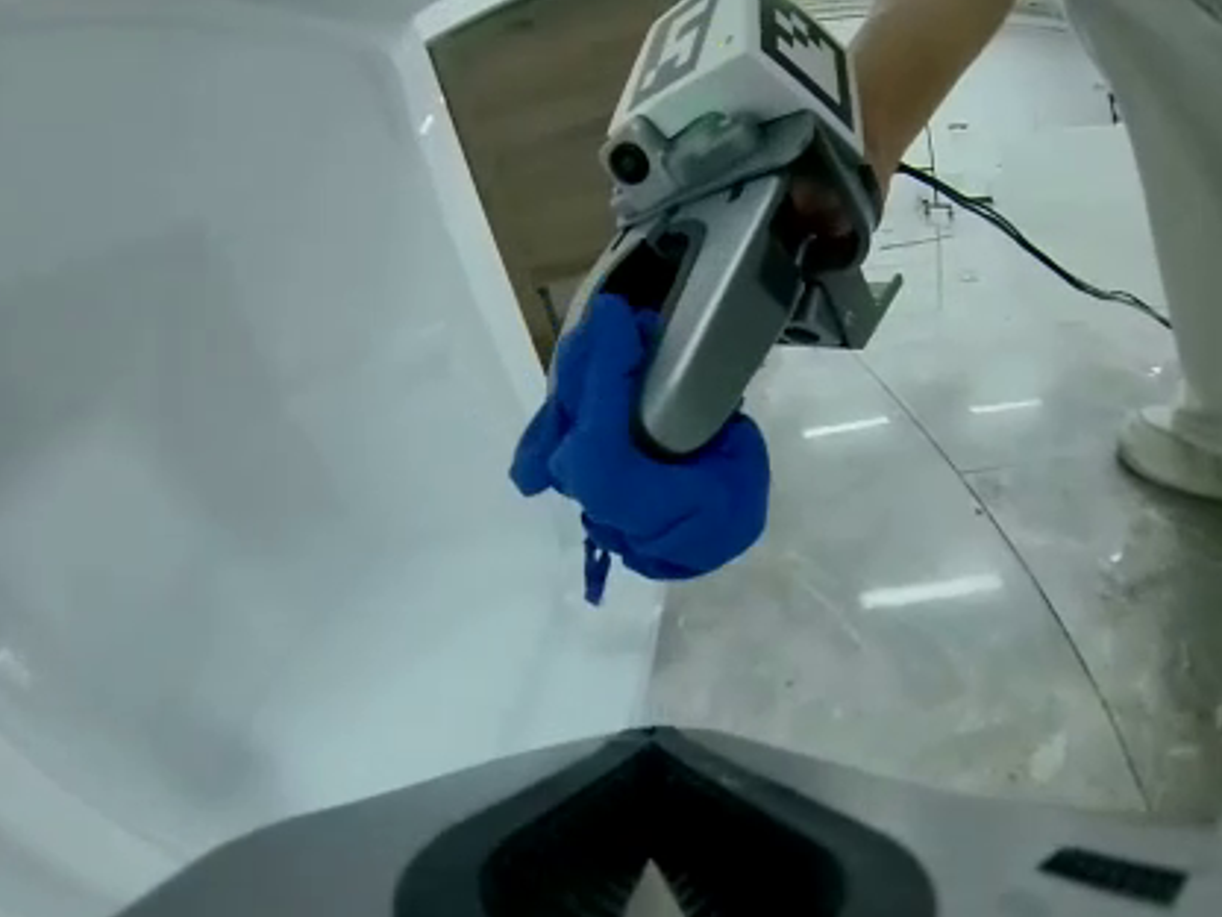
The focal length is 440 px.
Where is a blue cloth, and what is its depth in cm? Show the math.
Location: (677, 518)
Edge pixels: (553, 381), (718, 565)
Apparent size = √((718 − 553)² + (565 − 381)²) = 247 px
Physical size ≈ 7.9 cm
Depth = focal length × physical size / apparent size = 440 × 7.9 / 247 = 14.1 cm
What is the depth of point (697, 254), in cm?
13.1
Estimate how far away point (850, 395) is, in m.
0.52
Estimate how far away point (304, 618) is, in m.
0.24
